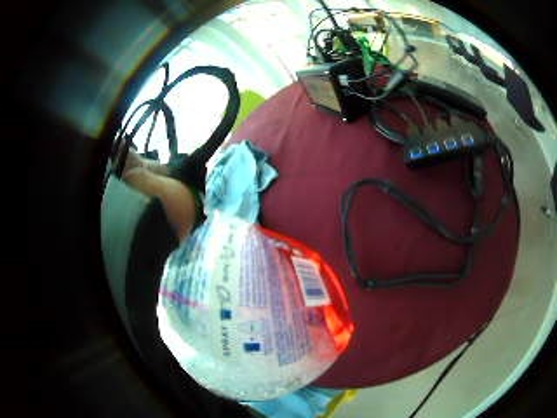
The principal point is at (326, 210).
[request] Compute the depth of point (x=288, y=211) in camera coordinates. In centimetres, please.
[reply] 21.2 cm from the camera.
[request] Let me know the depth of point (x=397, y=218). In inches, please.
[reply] Estimated at 5.9 in.
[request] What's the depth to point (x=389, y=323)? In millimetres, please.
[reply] Approximately 120 mm.
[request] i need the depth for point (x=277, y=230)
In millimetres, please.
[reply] It's 211 mm away.
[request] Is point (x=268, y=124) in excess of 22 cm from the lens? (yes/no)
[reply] Yes.
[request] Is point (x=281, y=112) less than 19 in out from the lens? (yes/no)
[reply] Yes.
